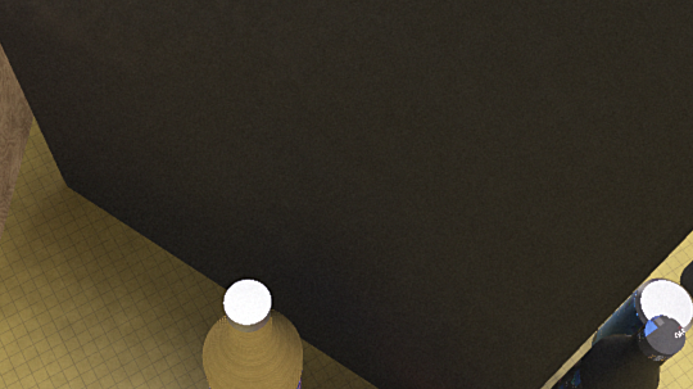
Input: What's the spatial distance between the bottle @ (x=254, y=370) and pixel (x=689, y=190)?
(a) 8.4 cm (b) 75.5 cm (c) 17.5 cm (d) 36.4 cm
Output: d
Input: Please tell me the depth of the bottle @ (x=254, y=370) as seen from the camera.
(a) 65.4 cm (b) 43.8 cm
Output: a
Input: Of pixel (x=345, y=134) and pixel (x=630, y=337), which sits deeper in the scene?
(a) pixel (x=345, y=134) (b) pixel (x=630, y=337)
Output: b
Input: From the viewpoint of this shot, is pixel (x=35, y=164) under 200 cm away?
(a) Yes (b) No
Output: a
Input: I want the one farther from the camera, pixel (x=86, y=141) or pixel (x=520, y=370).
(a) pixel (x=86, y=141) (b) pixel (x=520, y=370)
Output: a
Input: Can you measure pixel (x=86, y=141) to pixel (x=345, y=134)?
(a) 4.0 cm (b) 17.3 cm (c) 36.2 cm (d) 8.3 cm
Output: c
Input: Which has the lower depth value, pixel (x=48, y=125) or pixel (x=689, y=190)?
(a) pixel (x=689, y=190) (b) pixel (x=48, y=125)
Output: a
